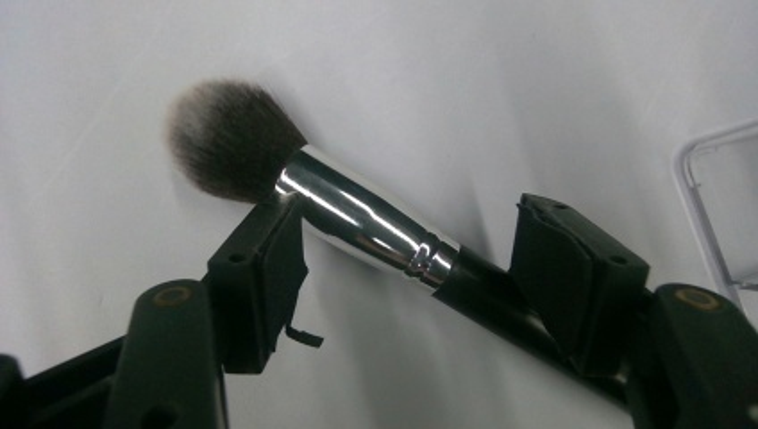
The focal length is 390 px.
1. open gripper how much for the shiny metal ferrule located at (362, 222), in cm? Reply in plain English.
roughly 1.7 centimetres
2. Along the viewing direction, how far away is the shiny metal ferrule located at (362, 222), in cm? Reply in plain English.
Close to 10.2 centimetres.
3. The shiny metal ferrule located at (362, 222) — real length, in cm? Reply in plain English.
around 5.1 centimetres
